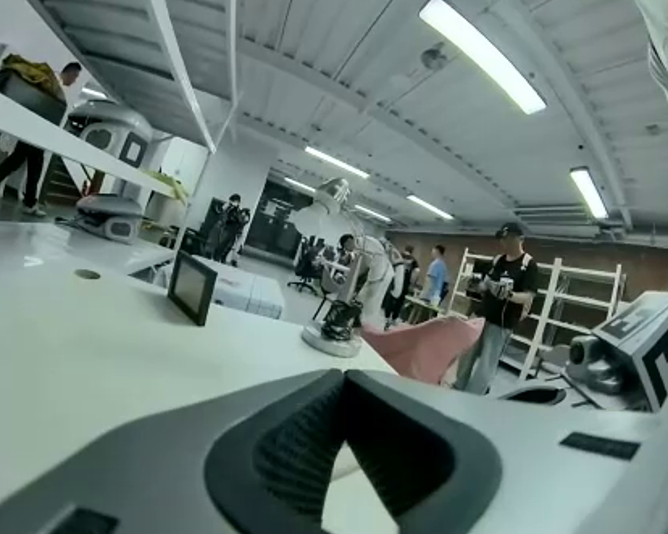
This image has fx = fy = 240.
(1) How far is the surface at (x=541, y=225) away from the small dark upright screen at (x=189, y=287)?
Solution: The distance is about 505 cm.
